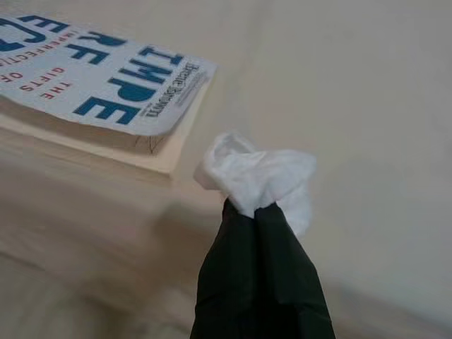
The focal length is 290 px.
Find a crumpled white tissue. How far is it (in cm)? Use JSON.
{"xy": [258, 181], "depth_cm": 8.9}
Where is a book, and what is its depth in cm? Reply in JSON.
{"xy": [99, 84], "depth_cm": 22.1}
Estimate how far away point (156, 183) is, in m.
0.21
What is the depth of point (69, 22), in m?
0.30
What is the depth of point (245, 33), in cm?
34.0
